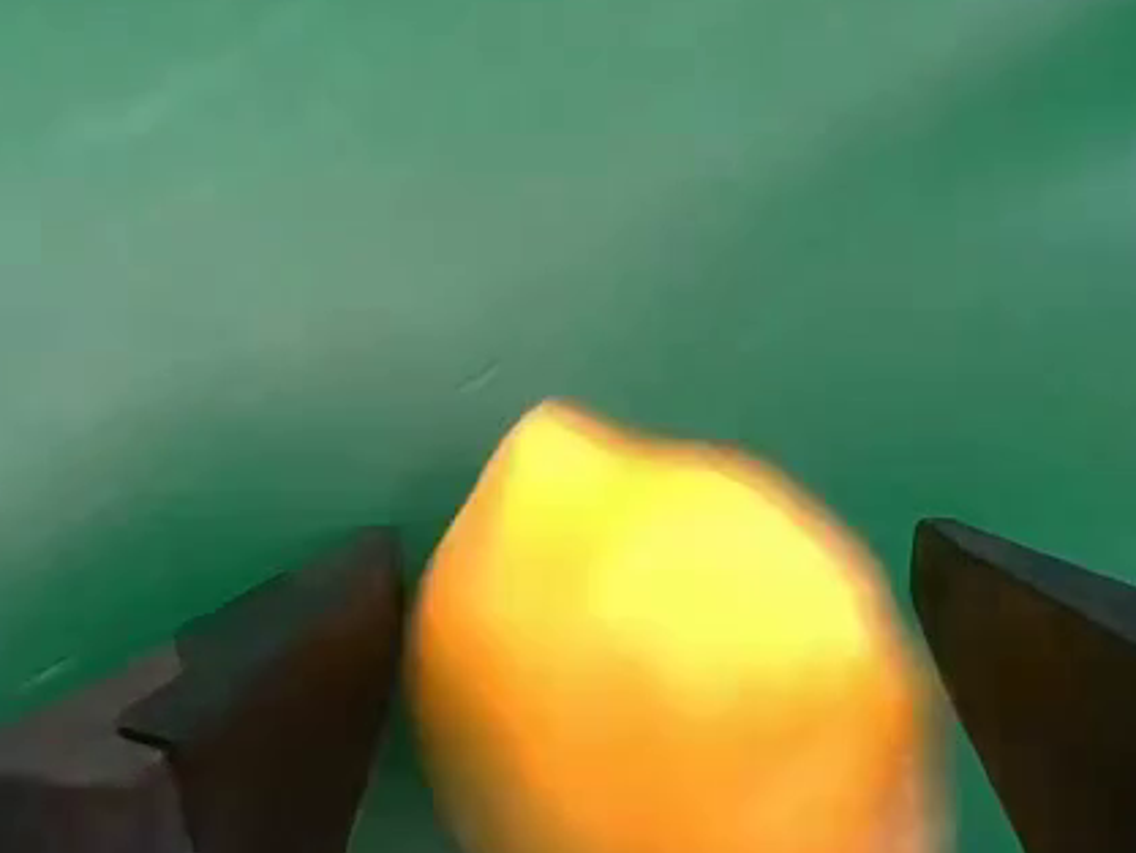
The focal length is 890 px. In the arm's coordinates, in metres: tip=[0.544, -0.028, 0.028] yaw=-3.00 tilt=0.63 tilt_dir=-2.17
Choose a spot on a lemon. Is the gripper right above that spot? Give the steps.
Lemon: pixel (663, 666)
Where the gripper would land: (653, 568)
Offset right in the picture ≈ -0.008 m
Offset up in the picture ≈ -0.009 m
Picture right, in the arm's axes = (cos(yaw), sin(yaw)) = (cos(-3.00), sin(-3.00)) = (-0.990, -0.141)
Picture up, in the arm's axes = (-sin(yaw), cos(yaw)) = (0.141, -0.990)
Move = offset right × picture right + offset up × picture up = -0.008 × (-0.990, -0.141) + (-0.009) × (0.141, -0.990) = (0.007, 0.010) m
Target = tip + move = (0.544, -0.028) + (0.007, 0.010) = (0.551, -0.018) m
Length of the move = √(0.007² + 0.010²) = 0.012 m
Lined up (within 0.02 m)? 0.012 < 0.02, so yes
